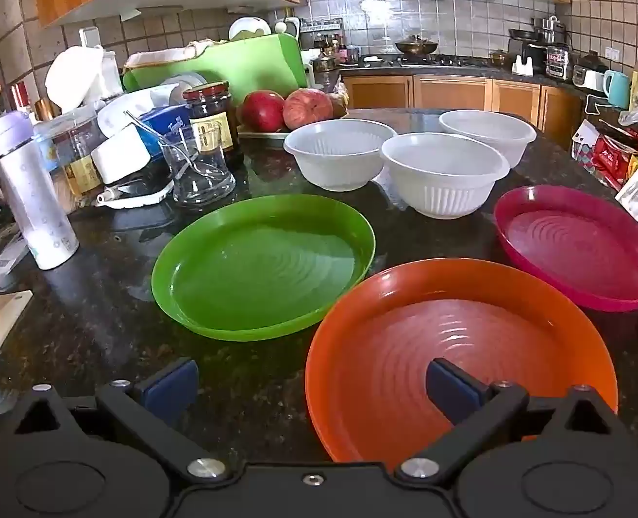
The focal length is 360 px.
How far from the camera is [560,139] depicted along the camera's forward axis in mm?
2250

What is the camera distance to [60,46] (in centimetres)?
68.5

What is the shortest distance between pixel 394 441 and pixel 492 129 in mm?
428

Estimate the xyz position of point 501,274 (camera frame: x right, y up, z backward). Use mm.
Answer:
(129, -9, -234)

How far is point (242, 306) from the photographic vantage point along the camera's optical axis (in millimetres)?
262

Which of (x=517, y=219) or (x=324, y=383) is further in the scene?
(x=517, y=219)

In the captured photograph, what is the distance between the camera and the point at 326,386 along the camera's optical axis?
19.1cm

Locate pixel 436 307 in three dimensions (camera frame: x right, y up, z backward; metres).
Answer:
(0.080, -0.033, -0.238)

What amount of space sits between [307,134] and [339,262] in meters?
0.202

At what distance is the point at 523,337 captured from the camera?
0.207 m

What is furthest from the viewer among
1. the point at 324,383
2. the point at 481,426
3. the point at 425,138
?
the point at 425,138

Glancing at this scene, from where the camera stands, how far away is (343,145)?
435mm

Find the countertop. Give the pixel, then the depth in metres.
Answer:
[108, 310], 0.278 metres

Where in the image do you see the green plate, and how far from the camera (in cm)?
(263,264), 30.0 cm

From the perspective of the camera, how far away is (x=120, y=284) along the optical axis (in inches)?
12.08

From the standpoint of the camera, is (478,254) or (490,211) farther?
(490,211)

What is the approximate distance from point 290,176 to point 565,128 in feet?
8.993

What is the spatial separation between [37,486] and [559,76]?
2.914 m

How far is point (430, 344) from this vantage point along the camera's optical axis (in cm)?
21.4
